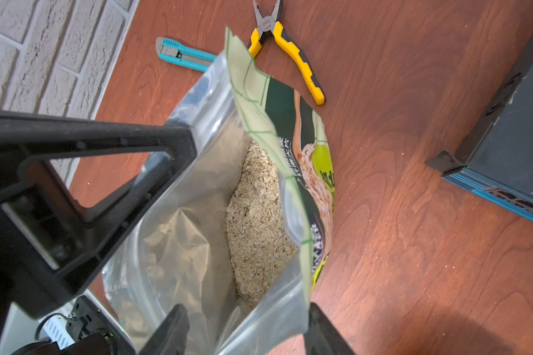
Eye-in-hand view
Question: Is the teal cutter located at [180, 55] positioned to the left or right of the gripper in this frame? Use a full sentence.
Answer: Horizontally, the teal cutter located at [180, 55] is offset from the gripper to the left.

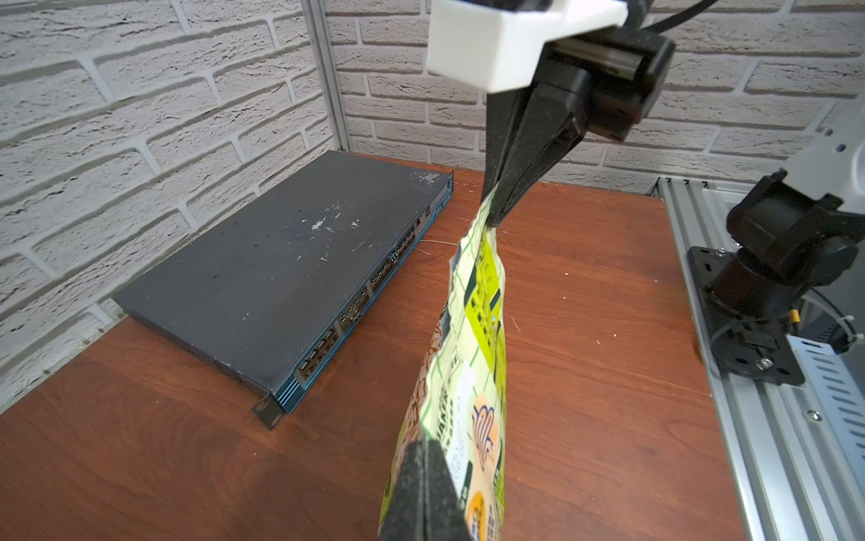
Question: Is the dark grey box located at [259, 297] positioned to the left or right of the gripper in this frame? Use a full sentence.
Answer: Horizontally, the dark grey box located at [259, 297] is offset from the gripper to the left.

